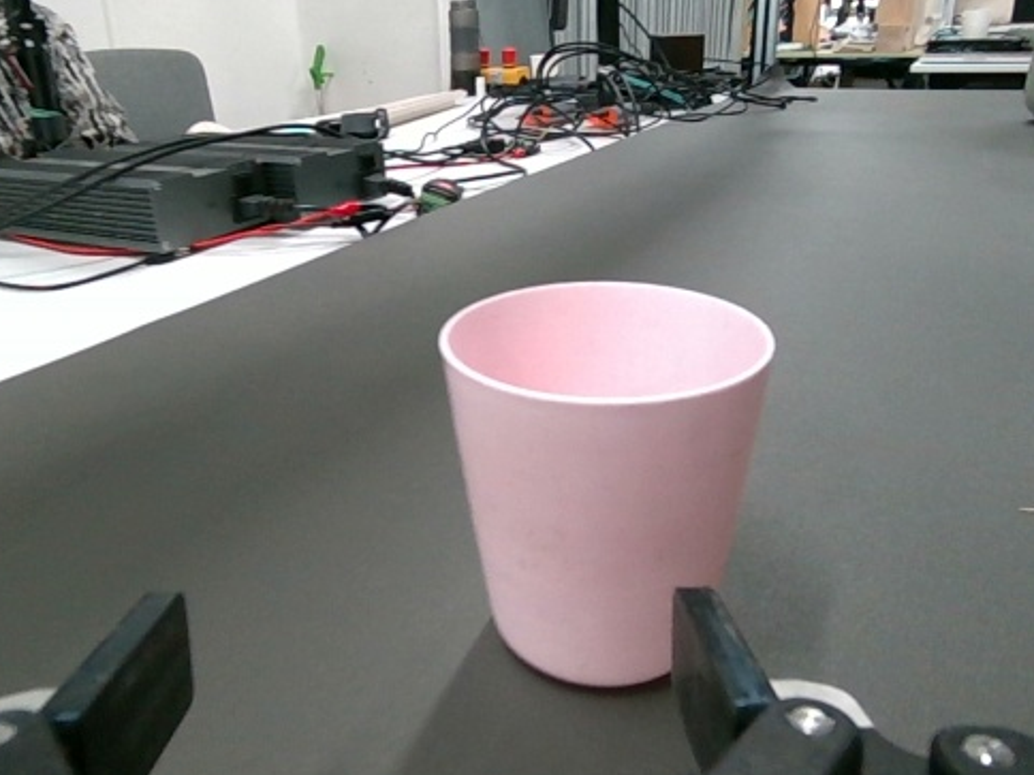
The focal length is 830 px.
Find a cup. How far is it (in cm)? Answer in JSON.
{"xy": [592, 507], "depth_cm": 16.7}
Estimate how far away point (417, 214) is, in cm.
71.1
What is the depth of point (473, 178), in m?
0.842
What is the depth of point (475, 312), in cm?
20.8
